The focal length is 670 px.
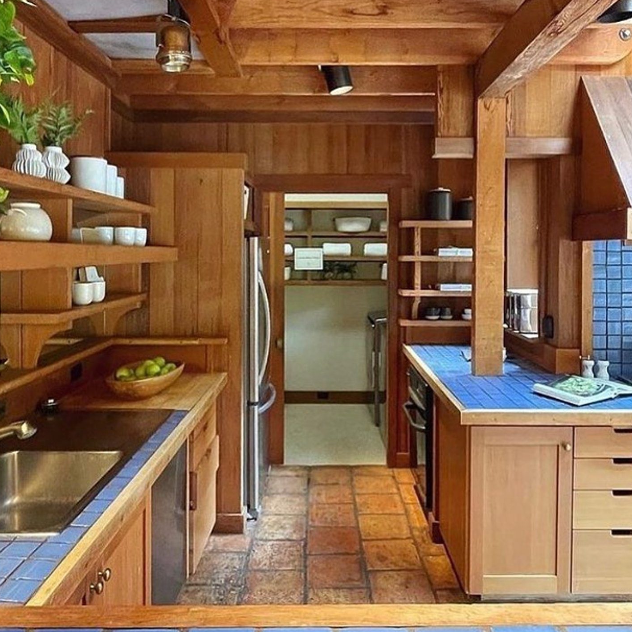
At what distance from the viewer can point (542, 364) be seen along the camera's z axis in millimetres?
3638

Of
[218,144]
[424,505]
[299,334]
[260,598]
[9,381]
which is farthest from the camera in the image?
[299,334]

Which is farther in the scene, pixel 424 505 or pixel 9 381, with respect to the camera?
pixel 424 505

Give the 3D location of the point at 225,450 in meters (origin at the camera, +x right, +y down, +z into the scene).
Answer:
(-0.50, 0.74, 3.70)

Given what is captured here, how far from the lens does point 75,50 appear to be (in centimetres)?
308

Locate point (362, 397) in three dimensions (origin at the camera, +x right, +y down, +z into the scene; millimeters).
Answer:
(485, 849, 6969)

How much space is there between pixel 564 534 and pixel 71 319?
2070 millimetres

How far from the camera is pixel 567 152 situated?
3.40 meters

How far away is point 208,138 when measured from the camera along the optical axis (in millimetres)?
4504

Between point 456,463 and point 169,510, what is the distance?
1.24 m

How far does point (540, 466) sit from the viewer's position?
8.82 ft

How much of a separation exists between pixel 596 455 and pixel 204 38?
7.33 feet

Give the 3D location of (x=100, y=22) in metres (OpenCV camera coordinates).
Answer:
(-0.91, -1.23, 2.83)

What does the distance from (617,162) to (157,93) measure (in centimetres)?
246

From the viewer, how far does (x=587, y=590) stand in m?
2.69

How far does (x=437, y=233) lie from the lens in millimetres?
4632

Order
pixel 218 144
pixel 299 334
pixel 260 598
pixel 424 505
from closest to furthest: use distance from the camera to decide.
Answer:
1. pixel 260 598
2. pixel 424 505
3. pixel 218 144
4. pixel 299 334

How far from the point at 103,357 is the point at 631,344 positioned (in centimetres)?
276

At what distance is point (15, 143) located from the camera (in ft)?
7.91

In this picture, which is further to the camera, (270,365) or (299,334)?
(299,334)

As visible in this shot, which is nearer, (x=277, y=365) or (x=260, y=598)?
(x=260, y=598)

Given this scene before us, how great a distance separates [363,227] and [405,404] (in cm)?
300

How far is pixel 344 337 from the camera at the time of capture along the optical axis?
6.93 meters
